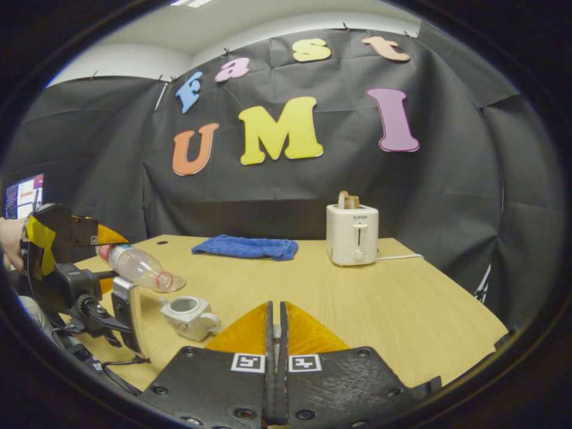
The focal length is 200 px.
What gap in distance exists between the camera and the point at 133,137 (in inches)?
33.26

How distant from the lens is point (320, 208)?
694 mm

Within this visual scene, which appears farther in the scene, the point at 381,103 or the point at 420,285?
the point at 381,103

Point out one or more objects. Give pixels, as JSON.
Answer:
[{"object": "bottle", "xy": [139, 266]}]

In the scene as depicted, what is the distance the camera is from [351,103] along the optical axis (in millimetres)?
584

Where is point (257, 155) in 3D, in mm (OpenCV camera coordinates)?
(-118, -286, 762)

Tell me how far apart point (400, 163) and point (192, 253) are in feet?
2.665

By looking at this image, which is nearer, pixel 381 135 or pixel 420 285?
pixel 420 285

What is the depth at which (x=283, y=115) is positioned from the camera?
2.294 ft

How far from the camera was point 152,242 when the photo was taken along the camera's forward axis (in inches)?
29.44

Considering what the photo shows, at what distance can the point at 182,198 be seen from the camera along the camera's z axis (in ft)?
2.853

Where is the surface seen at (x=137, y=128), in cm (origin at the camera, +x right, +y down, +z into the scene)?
(-100.5, -68.0, 86.3)

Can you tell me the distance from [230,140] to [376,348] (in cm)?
94.8

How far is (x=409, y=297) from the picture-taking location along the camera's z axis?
0.266 metres

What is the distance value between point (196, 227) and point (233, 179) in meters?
0.338

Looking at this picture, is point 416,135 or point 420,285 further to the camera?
point 416,135

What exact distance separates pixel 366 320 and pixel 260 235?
0.608 m

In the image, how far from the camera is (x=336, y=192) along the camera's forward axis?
26.08 inches
